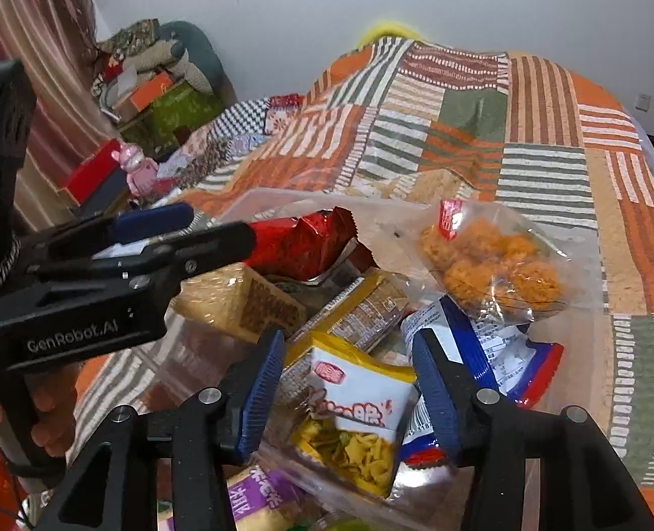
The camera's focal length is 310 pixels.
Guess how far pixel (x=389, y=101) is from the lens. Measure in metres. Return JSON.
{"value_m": 0.414}

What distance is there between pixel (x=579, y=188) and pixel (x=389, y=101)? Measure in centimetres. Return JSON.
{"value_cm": 29.4}

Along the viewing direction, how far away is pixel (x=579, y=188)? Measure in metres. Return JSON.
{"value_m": 0.269}

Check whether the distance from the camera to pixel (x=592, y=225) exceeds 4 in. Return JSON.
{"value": true}

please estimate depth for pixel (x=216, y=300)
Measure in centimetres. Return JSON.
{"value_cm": 16.1}

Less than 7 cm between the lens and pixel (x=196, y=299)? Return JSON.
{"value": false}

